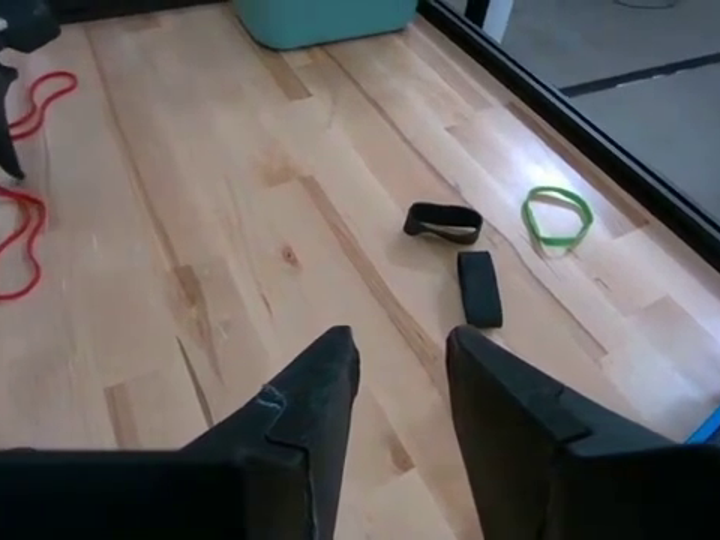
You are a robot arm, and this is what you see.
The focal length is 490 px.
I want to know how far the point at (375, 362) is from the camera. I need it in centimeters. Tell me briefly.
28.7 cm or so.
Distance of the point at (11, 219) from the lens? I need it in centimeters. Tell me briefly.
32.8 cm from the camera.
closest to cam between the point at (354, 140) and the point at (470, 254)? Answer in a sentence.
It's the point at (470, 254).
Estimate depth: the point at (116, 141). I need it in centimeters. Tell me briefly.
Approximately 38.5 cm.
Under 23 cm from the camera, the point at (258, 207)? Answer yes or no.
no
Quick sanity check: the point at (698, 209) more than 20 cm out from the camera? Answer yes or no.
yes
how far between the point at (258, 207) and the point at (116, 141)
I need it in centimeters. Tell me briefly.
Just about 13.6 cm.
